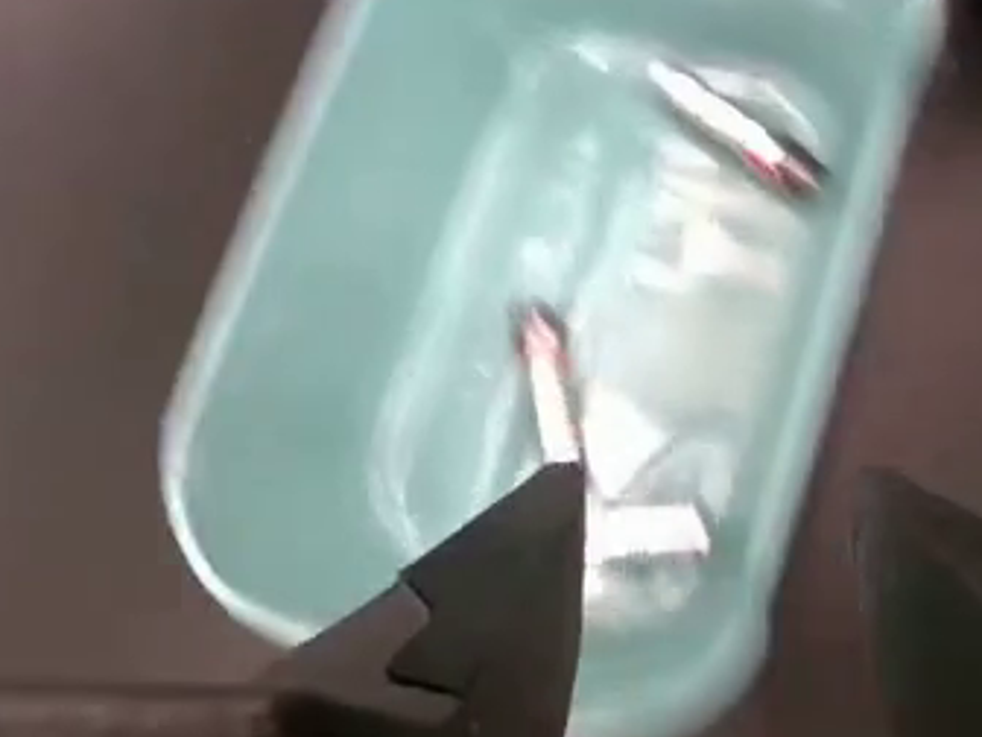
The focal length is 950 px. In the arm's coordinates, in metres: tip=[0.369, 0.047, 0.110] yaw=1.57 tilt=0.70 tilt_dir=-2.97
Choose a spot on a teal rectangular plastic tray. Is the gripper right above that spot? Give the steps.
Teal rectangular plastic tray: pixel (454, 191)
Spot straight below the gripper: (741, 569)
Gap right in the picture: about -0.061 m
Gap up in the picture: about 0.088 m
Picture right, in the arm's axes = (cos(yaw), sin(yaw)) = (cos(1.57), sin(1.57)) = (0.001, 1.000)
Picture up, in the arm's axes = (-sin(yaw), cos(yaw)) = (-1.000, 0.001)
Move = gap right * picture right + gap up * picture up = -0.061 * (0.001, 1.000) + 0.088 * (-1.000, 0.001) = (-0.088, -0.061) m
Target = tip + move = (0.369, 0.047) + (-0.088, -0.061) = (0.281, -0.014) m
Length of the move = sqrt((-0.088)^2 + (-0.061)^2) = 0.107 m
Lined up (within 0.02 m)? 0.107 >= 0.02, so no
